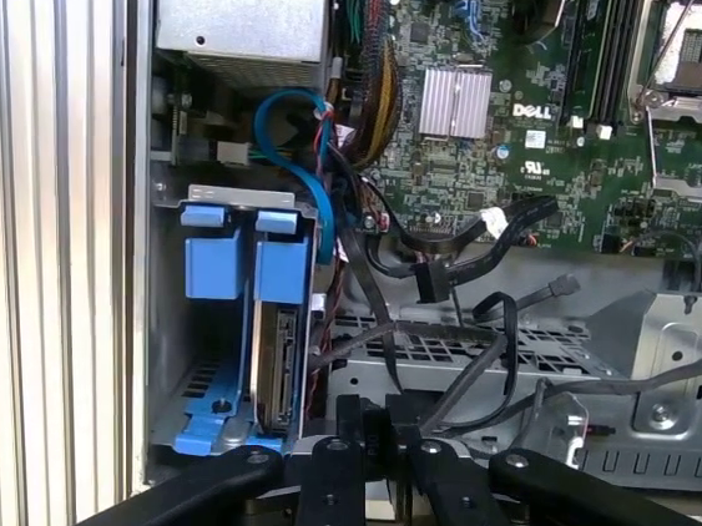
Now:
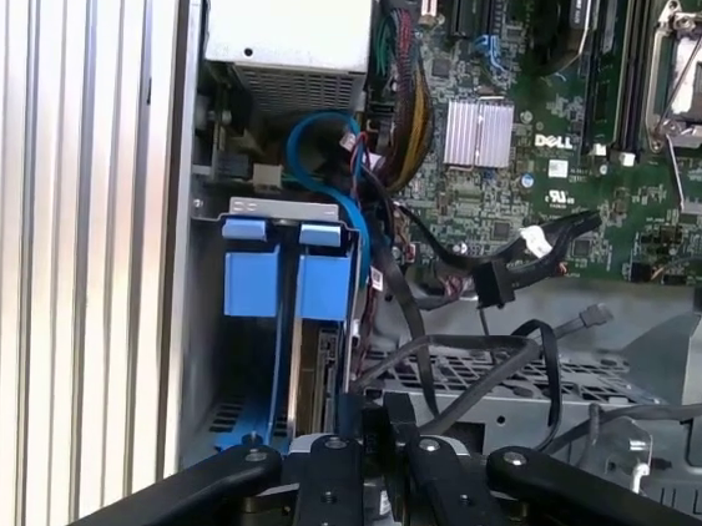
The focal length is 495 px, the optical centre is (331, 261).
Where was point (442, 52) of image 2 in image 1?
[421, 16]
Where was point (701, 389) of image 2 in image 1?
[650, 363]
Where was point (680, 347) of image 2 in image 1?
[634, 324]
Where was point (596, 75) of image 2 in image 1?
[580, 42]
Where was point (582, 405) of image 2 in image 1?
[536, 376]
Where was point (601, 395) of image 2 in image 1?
[557, 365]
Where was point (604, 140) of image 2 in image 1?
[581, 112]
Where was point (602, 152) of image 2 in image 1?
[579, 125]
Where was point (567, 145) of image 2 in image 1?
[546, 115]
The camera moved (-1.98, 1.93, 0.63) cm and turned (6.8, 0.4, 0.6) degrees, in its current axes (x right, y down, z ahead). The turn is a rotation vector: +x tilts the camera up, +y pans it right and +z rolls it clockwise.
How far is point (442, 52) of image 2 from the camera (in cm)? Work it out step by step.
Match in image 1: (421, 16)
Lens distortion: small
Without the rotation = (421, 16) rotated by (-6.8, -0.4, -0.6) degrees = (411, 85)
Disparity in y = 85 - 52 = 33 px
Pixels from centre = 85 - 261 = -176 px
Depth = (focal length * move down - pixels from centre * move ahead) / disparity = (495 * 1.93 - (-176) * 0.63) / 33 = (955.35 - (-110.88)) / 33 = 1066.23 / 33 = 32.3 cm
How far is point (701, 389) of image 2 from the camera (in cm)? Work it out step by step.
Match in image 1: (650, 363)
Lens distortion: small
Without the rotation = (650, 363) rotated by (-6.8, -0.4, -0.6) degrees = (657, 422)
Disparity in x = 657 - 701 = -44 px
Pixels from centre = 657 - 331 = 326 px
Depth = (focal length * move right - pixels from centre * move ahead) / disparity = (495 * (-1.98) - 326 * 0.63) / (-44) = (-980.1 - 205.38) / (-44) = -1185.48 / (-44) = 26.9 cm
